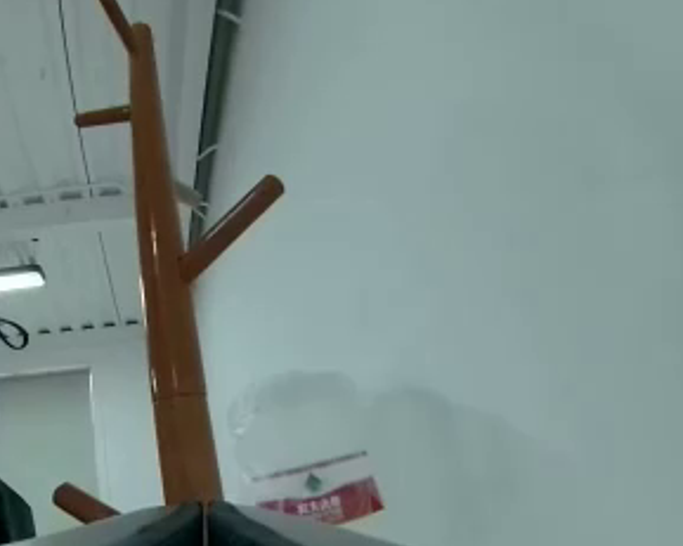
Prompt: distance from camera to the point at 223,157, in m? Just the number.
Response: 1.694

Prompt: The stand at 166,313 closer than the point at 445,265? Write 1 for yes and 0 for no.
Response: 1

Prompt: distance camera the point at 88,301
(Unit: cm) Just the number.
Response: 267.5

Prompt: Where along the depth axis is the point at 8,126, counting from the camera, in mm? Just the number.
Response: 1228

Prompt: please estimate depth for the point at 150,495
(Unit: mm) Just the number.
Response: 2509

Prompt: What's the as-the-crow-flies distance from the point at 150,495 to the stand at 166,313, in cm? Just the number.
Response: 342.0

